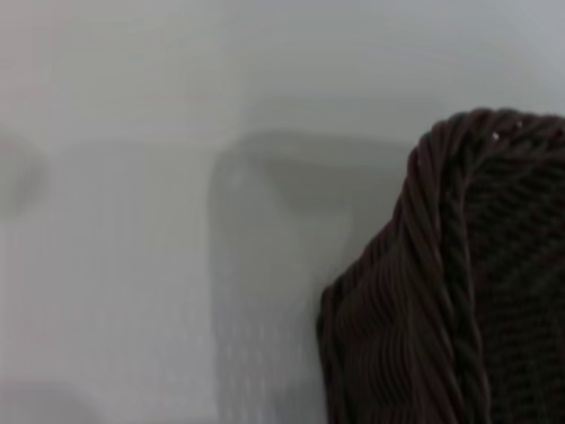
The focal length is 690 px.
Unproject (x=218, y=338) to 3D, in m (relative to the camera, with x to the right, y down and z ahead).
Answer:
(-0.025, 0.050, 0.272)

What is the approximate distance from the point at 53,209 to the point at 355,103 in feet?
0.532

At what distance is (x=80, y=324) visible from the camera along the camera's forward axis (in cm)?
25.0

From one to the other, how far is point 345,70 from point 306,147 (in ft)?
0.177

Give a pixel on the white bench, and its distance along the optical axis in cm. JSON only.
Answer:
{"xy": [130, 165], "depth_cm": 28.4}

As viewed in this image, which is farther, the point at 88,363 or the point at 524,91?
the point at 524,91

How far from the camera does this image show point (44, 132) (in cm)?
27.2

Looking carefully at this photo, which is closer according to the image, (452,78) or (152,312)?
(152,312)

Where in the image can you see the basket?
[458, 321]

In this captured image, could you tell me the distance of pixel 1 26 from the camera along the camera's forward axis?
0.922 ft

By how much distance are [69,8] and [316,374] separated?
0.618 feet

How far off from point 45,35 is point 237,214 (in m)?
0.109

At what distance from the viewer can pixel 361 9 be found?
0.373 m

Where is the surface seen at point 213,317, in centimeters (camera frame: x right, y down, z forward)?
(-2.8, 4.2, 27.4)

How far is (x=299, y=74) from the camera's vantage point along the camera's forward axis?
340 mm

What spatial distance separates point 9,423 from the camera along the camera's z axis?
0.230m

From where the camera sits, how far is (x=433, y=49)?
0.386 m

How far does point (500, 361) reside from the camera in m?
0.306
